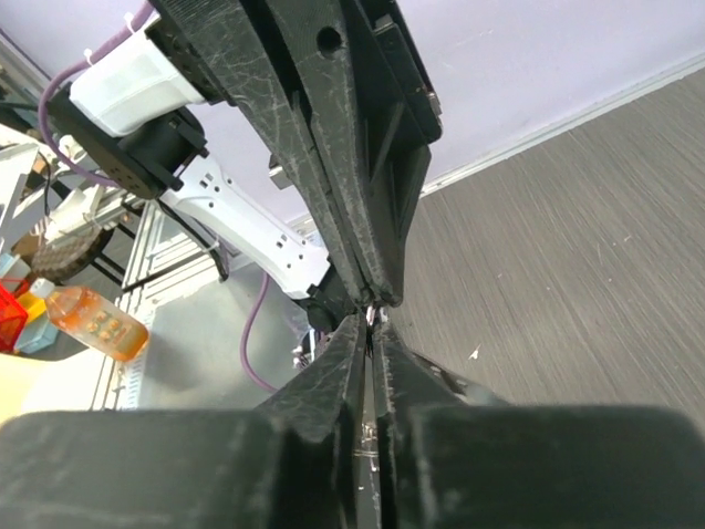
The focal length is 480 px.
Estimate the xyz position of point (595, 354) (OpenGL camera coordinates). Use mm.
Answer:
(276, -102, -523)

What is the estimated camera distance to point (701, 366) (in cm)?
46.6

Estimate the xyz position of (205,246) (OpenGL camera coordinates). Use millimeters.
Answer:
(-273, 34, -908)

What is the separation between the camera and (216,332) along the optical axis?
0.85 meters

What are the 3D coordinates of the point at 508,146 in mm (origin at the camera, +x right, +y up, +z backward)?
(274, 206, -825)

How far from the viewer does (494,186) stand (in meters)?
0.76

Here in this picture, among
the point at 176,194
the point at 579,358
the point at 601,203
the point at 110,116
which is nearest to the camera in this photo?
the point at 110,116

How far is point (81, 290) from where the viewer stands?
2.725ft

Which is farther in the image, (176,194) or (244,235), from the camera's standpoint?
(244,235)

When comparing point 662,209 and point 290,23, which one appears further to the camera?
point 662,209

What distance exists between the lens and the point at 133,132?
1.483ft

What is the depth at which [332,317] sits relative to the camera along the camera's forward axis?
1.938 ft

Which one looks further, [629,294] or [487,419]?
[629,294]

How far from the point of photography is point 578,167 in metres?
0.70

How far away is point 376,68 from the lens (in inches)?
6.71

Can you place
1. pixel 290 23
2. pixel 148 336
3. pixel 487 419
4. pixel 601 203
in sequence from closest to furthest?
1. pixel 487 419
2. pixel 290 23
3. pixel 601 203
4. pixel 148 336

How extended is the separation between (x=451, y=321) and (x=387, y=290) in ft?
1.69

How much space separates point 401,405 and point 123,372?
37.01 inches

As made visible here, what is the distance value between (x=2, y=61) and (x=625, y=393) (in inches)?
34.03

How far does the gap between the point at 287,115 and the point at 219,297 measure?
795 millimetres

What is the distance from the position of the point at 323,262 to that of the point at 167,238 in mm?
679

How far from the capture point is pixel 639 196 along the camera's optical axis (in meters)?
0.62

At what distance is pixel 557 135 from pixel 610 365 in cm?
40.9
